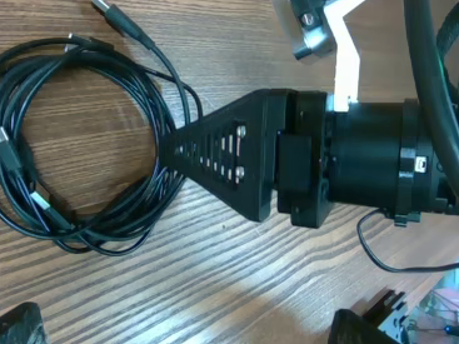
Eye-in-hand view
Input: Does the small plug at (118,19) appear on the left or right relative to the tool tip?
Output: left
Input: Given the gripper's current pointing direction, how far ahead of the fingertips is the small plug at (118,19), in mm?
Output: 213 millimetres
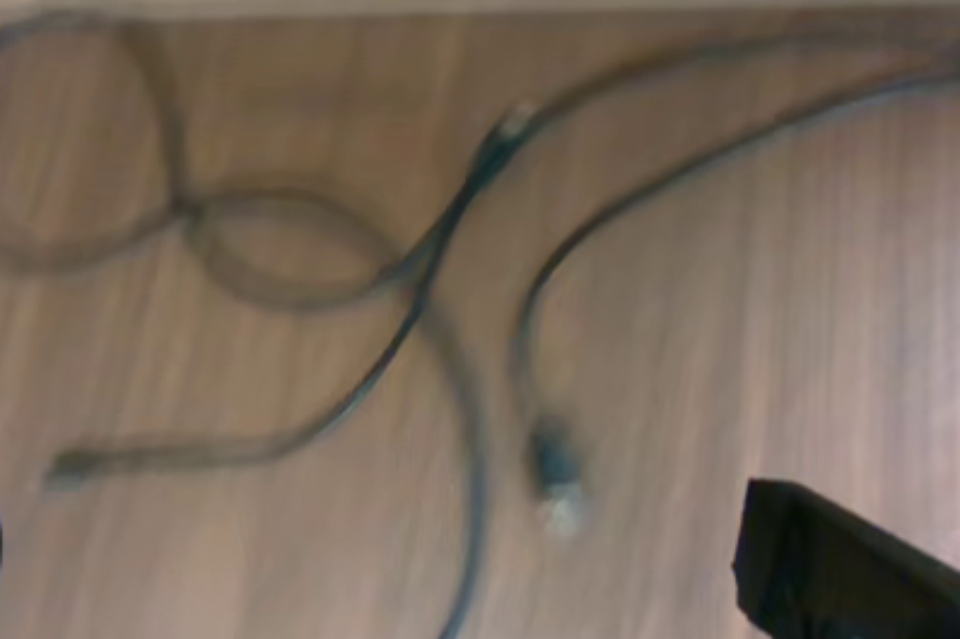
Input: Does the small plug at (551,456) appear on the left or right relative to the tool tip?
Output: right
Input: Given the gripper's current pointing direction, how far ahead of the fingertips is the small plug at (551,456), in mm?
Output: 148 millimetres
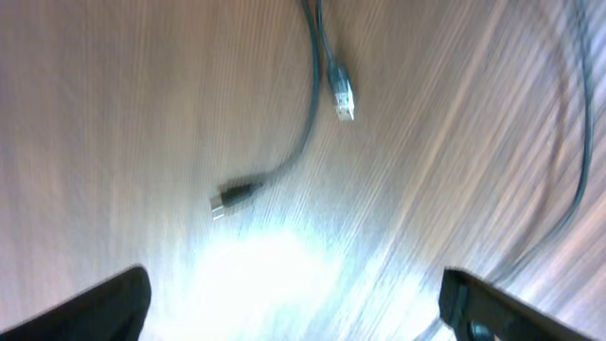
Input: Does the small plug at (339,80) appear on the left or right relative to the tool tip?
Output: right
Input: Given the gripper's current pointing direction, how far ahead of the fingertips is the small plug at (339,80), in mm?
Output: 140 millimetres
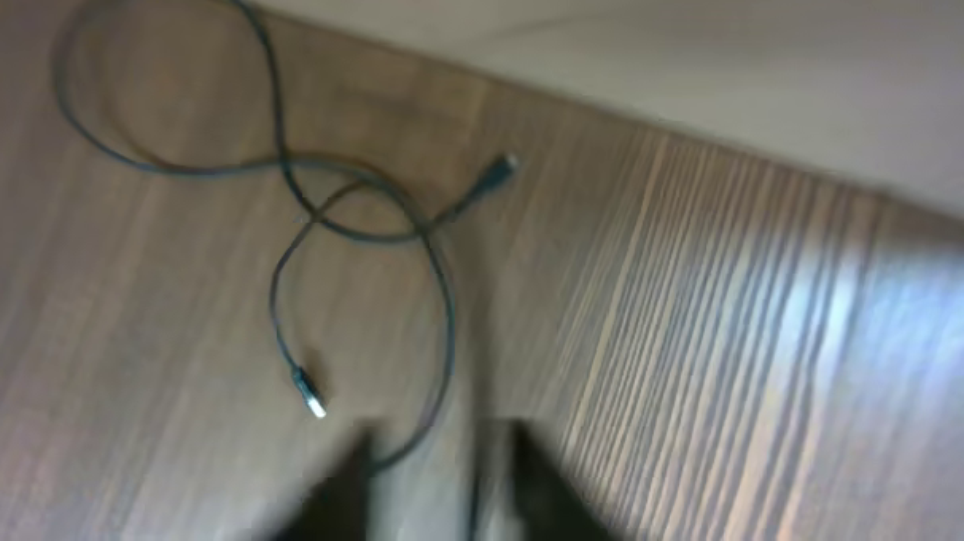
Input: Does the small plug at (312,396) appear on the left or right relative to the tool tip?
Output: left
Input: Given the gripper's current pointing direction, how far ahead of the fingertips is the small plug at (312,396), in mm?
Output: 197 millimetres
